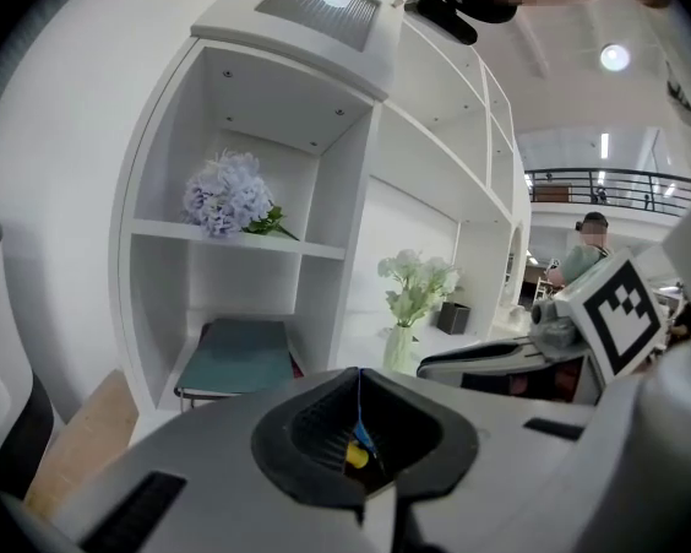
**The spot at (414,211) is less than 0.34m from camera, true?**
nope

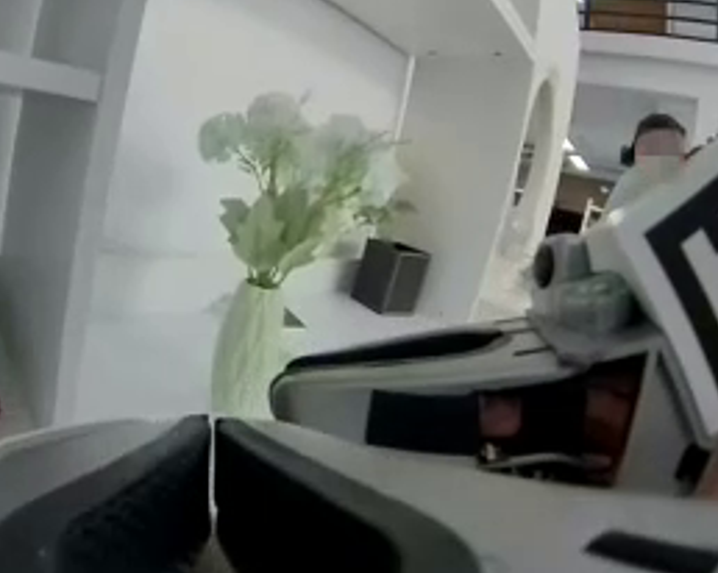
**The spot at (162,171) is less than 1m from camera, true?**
yep

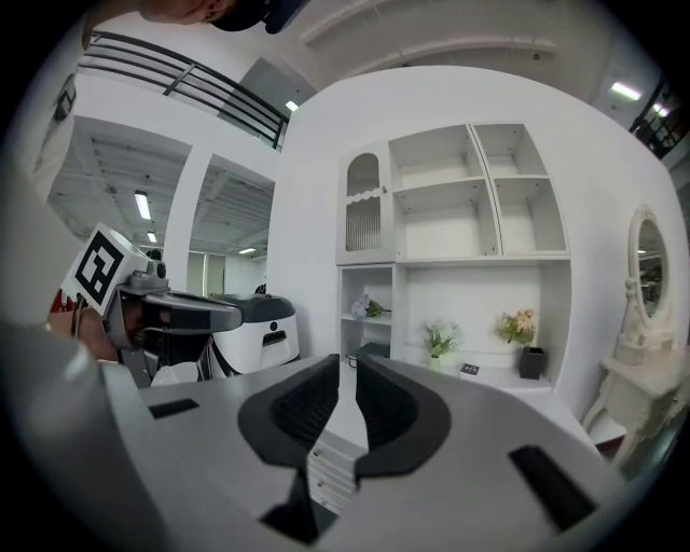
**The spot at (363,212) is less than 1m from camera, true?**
yep

